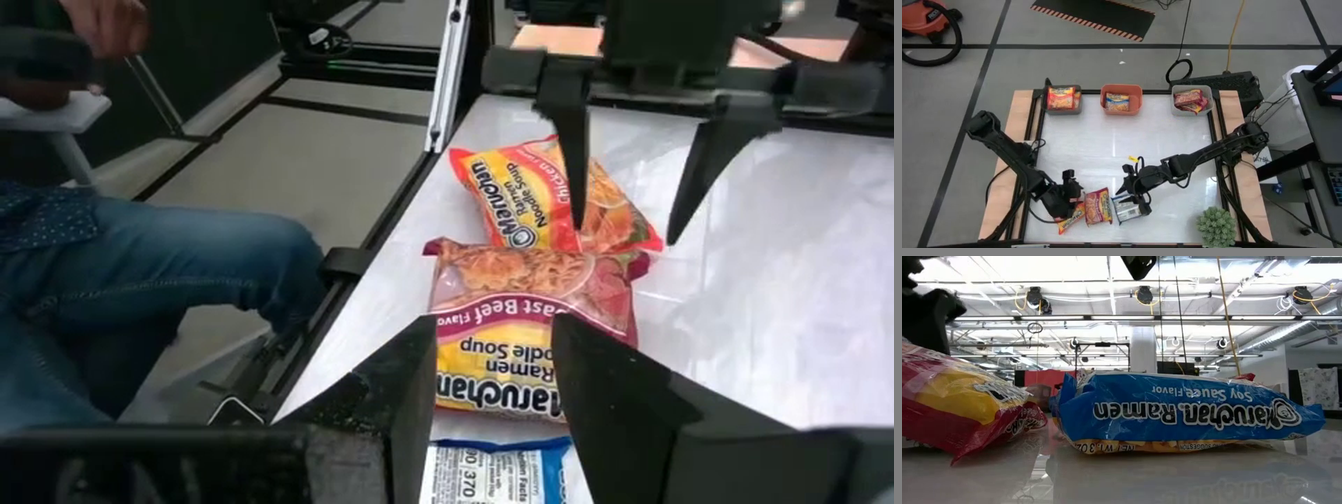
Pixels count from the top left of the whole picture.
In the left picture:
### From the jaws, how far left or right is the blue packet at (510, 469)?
For the blue packet at (510, 469): 1.9 cm to the right.

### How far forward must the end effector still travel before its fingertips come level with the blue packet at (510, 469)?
Looks like 7.3 cm.

